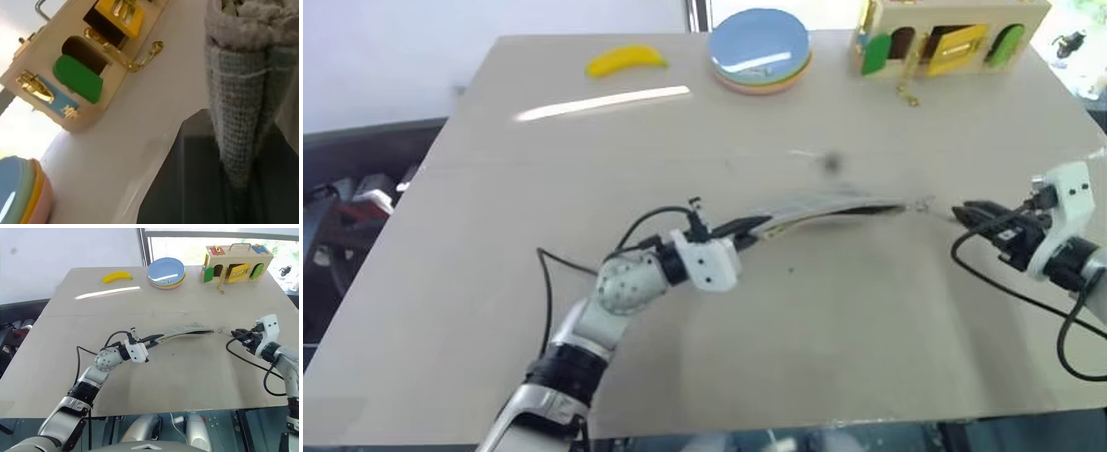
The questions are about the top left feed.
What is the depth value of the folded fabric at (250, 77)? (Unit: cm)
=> Around 5.9 centimetres.
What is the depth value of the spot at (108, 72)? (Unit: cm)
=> Around 57.5 centimetres.
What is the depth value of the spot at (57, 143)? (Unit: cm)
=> Around 71.5 centimetres.
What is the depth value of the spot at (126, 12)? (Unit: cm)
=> Around 61.4 centimetres.
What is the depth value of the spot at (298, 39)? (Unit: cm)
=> Around 5.9 centimetres.
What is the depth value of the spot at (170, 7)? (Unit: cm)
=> Around 66.4 centimetres.
